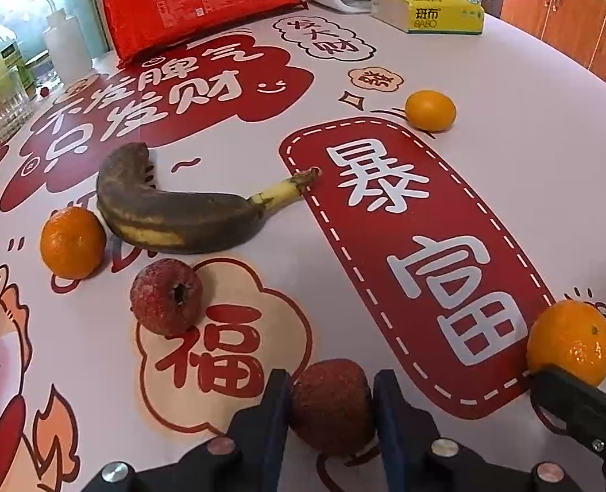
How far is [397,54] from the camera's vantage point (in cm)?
33.8

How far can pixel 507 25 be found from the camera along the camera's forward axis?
47.8cm

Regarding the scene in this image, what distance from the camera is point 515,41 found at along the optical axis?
41.2 cm

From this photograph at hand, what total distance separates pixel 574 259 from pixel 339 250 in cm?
14.0

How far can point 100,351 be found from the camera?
148mm

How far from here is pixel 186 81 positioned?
1.076 ft

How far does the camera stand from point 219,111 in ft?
0.898

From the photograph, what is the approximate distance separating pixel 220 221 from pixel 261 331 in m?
0.055

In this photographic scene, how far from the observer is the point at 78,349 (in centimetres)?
14.9

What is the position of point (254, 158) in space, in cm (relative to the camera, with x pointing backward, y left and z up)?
(-22.7, 3.2, 5.8)

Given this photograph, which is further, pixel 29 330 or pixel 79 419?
pixel 29 330

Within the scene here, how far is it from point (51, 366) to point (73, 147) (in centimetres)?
22.6

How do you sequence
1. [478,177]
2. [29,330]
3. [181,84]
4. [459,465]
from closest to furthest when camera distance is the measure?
[459,465]
[29,330]
[478,177]
[181,84]

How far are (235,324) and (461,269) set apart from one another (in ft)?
0.365

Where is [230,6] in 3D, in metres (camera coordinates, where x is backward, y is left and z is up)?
(-0.412, 0.108, 0.345)

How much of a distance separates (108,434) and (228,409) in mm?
59

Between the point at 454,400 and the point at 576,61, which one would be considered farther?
the point at 576,61

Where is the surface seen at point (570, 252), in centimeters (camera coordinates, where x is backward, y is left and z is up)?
(-16.4, -15.6, 0.1)

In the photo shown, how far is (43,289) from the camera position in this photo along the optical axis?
0.577 feet

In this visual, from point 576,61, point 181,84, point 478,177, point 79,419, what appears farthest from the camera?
point 576,61

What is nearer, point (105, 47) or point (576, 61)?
point (105, 47)

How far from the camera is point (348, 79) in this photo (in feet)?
0.973

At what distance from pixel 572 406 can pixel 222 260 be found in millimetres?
168
